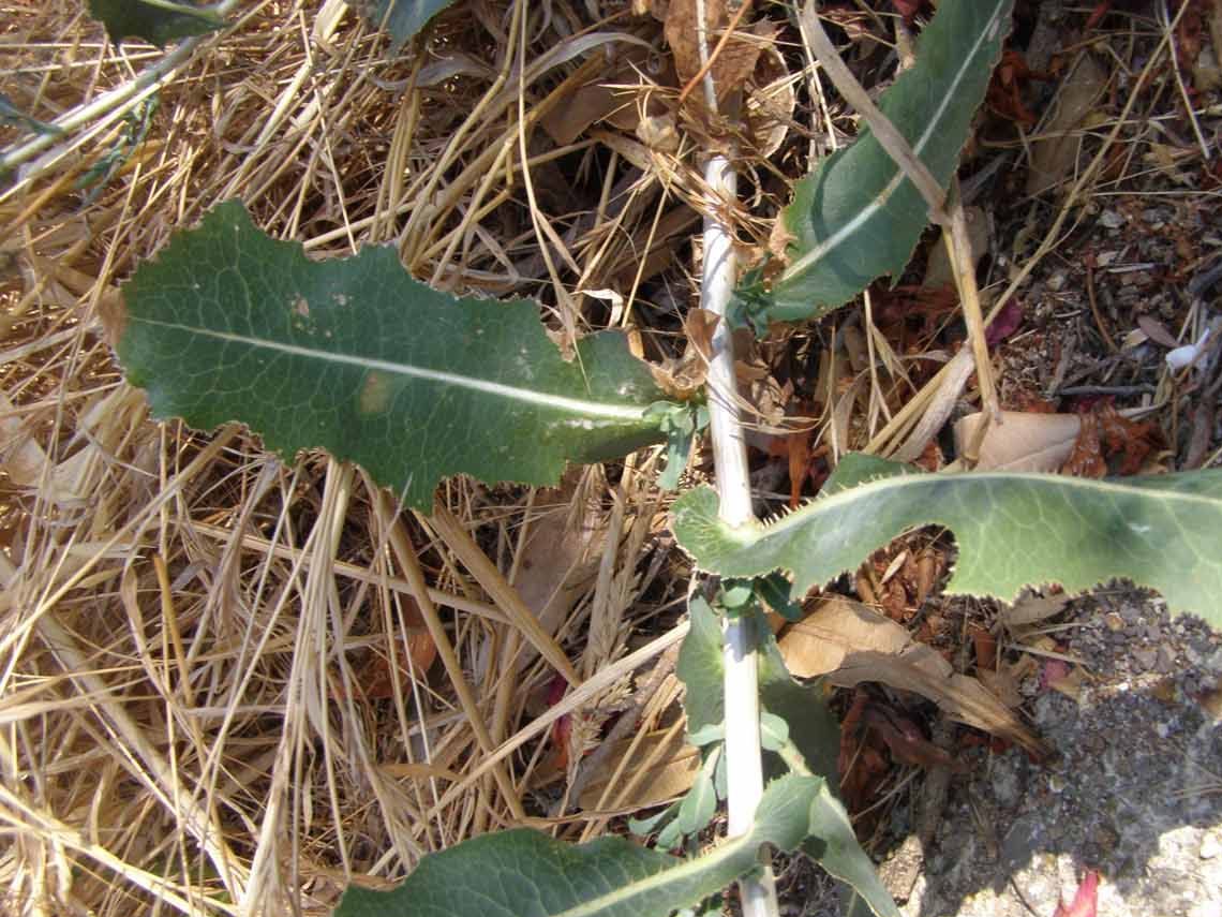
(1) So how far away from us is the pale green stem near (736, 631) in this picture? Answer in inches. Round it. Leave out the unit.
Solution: 11
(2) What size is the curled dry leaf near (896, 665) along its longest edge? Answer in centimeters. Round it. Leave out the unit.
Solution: 5
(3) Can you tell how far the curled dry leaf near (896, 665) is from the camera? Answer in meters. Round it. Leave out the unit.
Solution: 0.29
